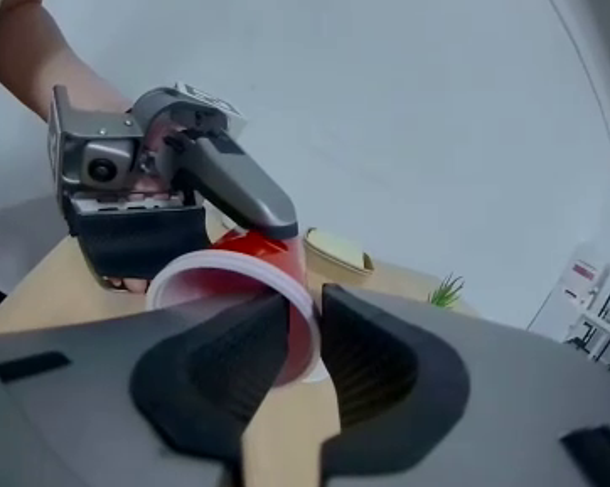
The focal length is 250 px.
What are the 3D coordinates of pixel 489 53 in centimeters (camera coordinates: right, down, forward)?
(67.5, -62.5, 60.3)

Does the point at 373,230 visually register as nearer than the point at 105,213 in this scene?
No

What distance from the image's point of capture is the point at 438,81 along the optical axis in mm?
611

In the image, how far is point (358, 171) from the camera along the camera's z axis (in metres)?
0.679

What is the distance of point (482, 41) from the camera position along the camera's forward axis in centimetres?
57.6

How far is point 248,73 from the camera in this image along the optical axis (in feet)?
1.594

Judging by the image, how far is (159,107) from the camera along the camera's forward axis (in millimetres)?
128

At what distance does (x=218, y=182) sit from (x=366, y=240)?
71.6 cm

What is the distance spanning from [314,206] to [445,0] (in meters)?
0.776

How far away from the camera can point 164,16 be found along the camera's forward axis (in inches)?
14.58

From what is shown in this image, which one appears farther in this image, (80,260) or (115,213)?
(80,260)

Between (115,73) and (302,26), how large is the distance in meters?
0.465

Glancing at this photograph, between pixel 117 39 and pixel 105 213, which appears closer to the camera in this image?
pixel 105 213

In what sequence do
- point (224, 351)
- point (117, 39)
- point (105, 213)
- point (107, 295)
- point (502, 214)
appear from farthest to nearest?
point (502, 214)
point (117, 39)
point (107, 295)
point (105, 213)
point (224, 351)

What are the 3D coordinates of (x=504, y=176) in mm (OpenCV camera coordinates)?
(850, -232, 886)

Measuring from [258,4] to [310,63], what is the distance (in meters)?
0.193

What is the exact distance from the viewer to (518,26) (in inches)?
22.59

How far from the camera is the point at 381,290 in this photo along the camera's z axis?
618mm

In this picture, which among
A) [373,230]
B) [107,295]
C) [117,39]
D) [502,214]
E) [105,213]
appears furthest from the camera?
[502,214]

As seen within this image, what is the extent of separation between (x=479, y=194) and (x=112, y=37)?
1.283 m

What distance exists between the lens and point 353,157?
0.656 metres

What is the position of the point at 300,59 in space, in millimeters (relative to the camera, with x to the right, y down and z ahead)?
(-12, -432, 497)

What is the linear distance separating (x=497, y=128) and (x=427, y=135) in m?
0.384
